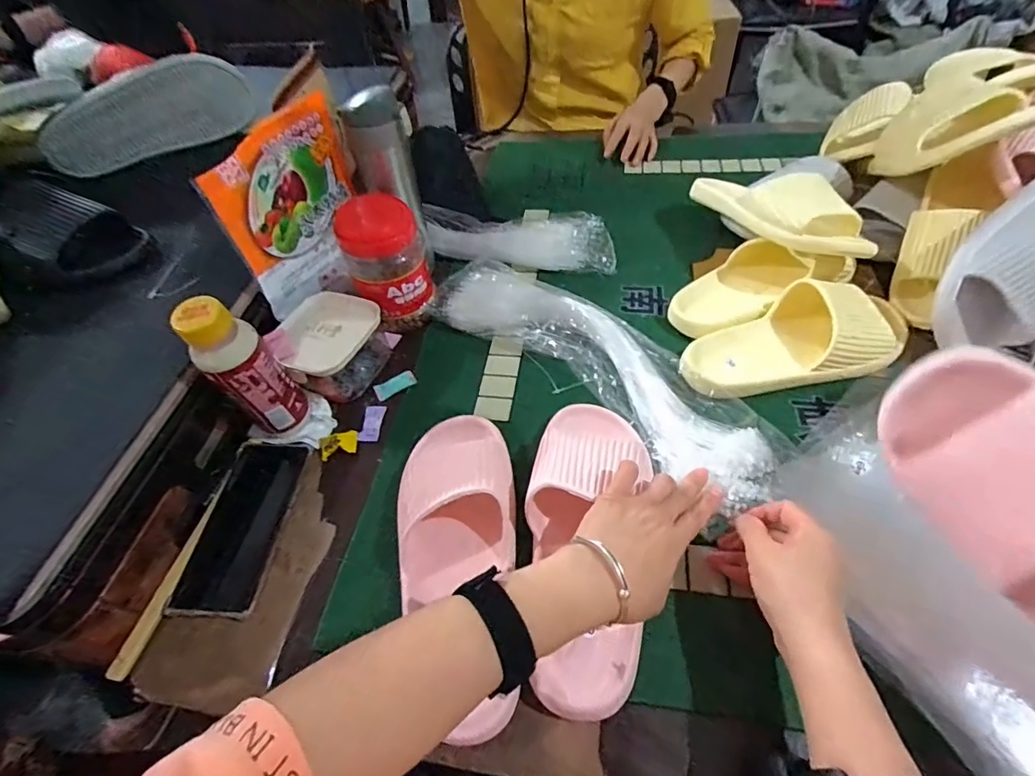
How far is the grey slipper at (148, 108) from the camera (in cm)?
69.5
